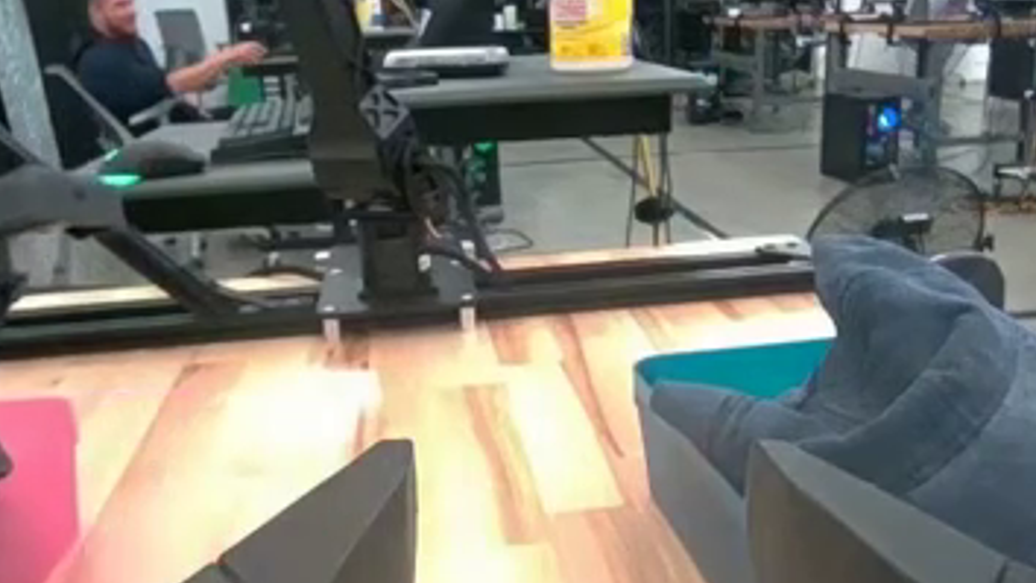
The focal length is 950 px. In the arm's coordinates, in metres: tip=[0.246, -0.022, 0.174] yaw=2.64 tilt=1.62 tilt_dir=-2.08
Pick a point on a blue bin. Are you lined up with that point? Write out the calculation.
Blue bin: pixel (765, 370)
Going straight down, the gripper lands: below the image
Error right in the image ≈ 0.122 m
Error up in the image ≈ 0.359 m
Image right, in the arm's axes = (cos(yaw), sin(yaw)) = (cos(2.64), sin(2.64)) = (-0.877, 0.481)
Image up, in the arm's axes = (-sin(yaw), cos(yaw)) = (-0.481, -0.877)
Move = error right × image right + error up × image up = 0.122 × (-0.877, 0.481) + 0.359 × (-0.481, -0.877) = (-0.280, -0.256) m
New position = tip + move = (0.246, -0.022) + (-0.280, -0.256) = (-0.034, -0.278) m
Distance to move = √((-0.280)² + (-0.256)²) = 0.379 m
Lined up (within 0.02 m)? 0.379 ≥ 0.02, so no
